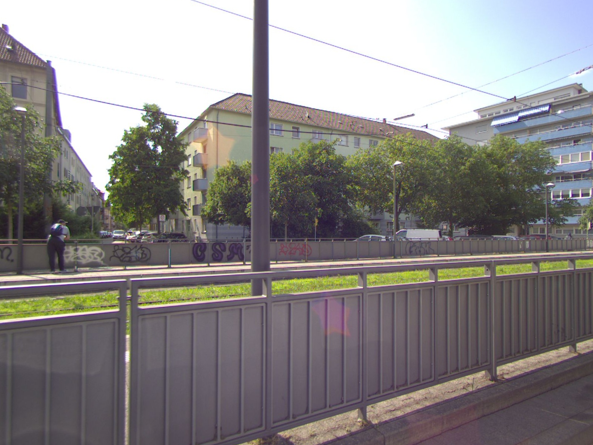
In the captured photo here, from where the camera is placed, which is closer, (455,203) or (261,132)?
(261,132)

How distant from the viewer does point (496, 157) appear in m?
42.5

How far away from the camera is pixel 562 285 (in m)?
3.90

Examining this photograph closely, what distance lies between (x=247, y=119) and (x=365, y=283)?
29.0ft

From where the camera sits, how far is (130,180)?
39.9 m

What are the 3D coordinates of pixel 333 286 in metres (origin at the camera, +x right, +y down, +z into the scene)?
(0.96, 1.61, 9.80)

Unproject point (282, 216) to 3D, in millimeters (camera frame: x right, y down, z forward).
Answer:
(-886, -364, 23470)

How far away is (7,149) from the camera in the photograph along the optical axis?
1798 centimetres

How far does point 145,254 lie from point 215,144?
29642 mm

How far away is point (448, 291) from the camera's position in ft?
29.8

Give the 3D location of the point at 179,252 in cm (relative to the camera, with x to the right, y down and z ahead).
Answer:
(-416, 102, 1310)

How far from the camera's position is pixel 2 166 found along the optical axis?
15928 millimetres

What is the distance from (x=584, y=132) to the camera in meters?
60.3

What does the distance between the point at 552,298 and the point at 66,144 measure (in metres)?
69.3

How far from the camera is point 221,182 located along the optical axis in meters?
29.8

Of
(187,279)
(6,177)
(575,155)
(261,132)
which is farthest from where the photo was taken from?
(575,155)

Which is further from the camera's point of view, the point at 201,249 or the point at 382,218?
the point at 382,218

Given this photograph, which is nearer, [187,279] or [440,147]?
[187,279]

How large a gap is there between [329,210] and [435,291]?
72.7ft

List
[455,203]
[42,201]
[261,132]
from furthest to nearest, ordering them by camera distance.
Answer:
[455,203] > [42,201] > [261,132]

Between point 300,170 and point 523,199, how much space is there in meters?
31.8

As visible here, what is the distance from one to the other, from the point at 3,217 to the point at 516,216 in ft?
153

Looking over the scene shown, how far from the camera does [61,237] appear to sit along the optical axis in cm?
1116
